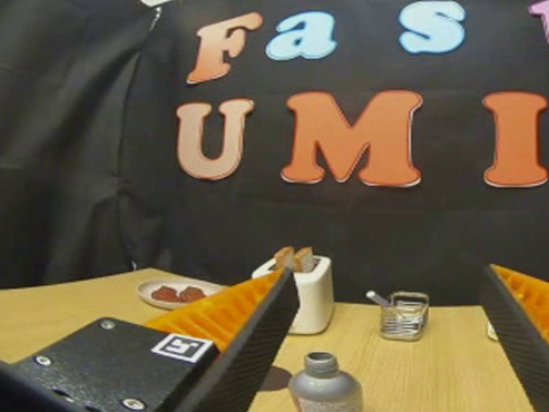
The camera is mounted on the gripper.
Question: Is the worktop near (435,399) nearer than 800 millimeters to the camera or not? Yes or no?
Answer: yes

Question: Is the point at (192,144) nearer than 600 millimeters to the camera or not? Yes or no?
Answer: no

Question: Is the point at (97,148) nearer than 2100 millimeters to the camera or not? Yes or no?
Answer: yes

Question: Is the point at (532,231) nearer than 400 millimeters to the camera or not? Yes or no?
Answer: no

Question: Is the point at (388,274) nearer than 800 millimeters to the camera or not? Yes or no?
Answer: no

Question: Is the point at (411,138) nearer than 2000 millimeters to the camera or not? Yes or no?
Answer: yes

